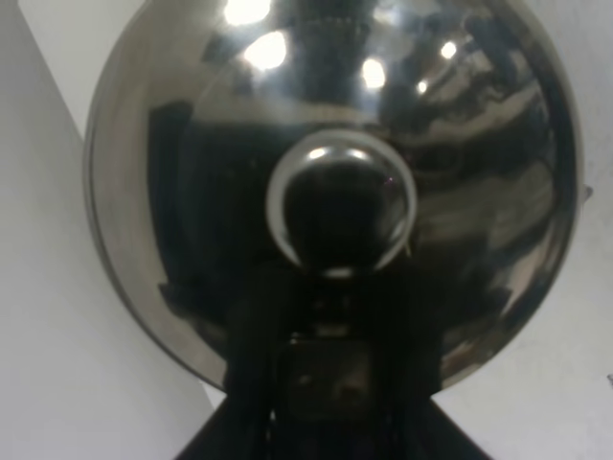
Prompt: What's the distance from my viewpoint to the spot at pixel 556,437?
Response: 27.7 centimetres

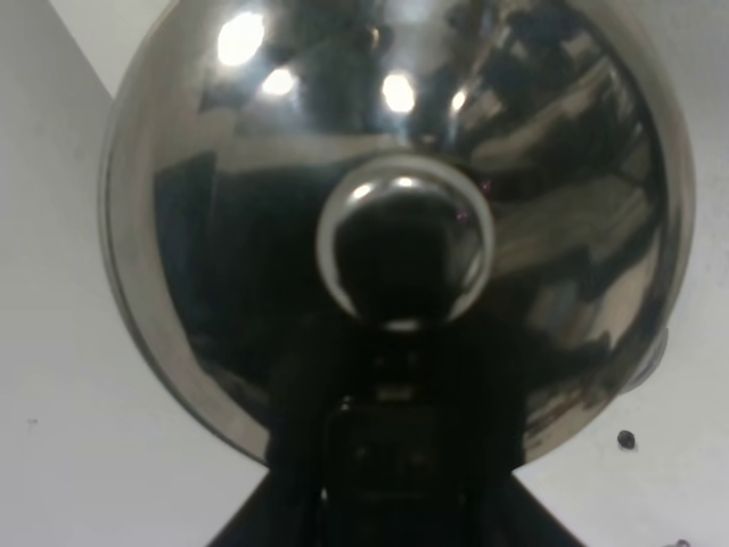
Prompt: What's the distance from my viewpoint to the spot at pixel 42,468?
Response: 37.3 centimetres

